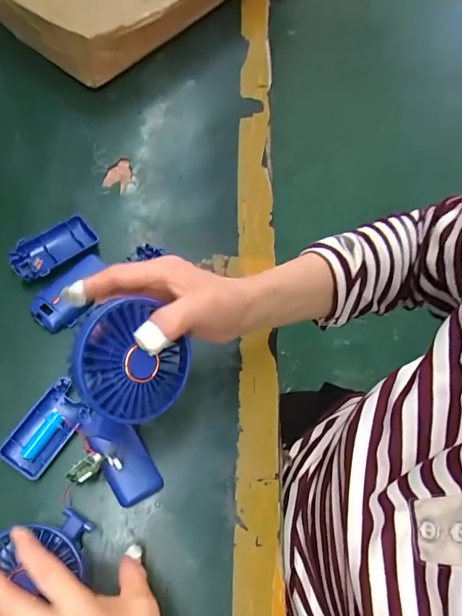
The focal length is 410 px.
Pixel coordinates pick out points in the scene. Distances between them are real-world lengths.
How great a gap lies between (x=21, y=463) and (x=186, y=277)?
0.732 ft

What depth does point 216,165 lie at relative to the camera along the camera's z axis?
609 millimetres

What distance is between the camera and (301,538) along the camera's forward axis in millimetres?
375

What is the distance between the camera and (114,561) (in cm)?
31.7

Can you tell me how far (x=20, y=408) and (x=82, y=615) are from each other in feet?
0.678

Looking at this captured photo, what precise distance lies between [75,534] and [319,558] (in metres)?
0.220

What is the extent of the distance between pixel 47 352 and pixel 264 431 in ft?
0.758

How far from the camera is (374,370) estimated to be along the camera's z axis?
4.329 feet

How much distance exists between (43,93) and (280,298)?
0.500 m

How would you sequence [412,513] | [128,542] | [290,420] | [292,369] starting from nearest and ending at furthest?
[412,513] < [128,542] < [290,420] < [292,369]

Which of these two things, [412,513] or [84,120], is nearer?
[412,513]

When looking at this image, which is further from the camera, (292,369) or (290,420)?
(292,369)

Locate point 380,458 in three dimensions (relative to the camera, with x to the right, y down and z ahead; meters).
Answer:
(0.102, 0.109, 0.289)

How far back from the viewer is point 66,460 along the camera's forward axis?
0.335 meters

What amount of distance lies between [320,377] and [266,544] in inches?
39.59

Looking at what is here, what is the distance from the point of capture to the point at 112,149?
21.77 inches

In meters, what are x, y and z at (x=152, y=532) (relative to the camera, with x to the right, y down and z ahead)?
(-0.069, 0.201, 0.324)

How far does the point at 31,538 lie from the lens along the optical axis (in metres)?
0.240

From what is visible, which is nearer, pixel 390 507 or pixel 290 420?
pixel 390 507

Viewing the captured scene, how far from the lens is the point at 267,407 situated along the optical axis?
401mm

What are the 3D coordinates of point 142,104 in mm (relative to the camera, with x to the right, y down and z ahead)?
(-128, -264, 615)

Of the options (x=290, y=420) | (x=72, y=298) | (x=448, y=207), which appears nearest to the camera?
(x=72, y=298)

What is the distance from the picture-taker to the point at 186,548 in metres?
0.324
